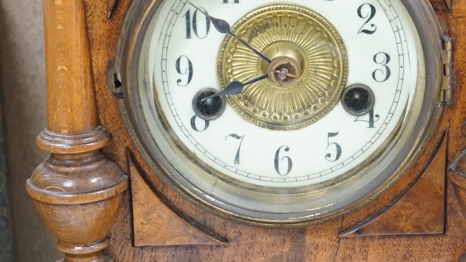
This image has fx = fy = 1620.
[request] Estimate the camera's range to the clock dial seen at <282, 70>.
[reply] The depth is 0.653 meters.
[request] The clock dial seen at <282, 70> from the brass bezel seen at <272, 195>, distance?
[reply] Estimated: 0.055 meters.
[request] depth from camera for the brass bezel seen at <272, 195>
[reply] 0.670 meters or so.
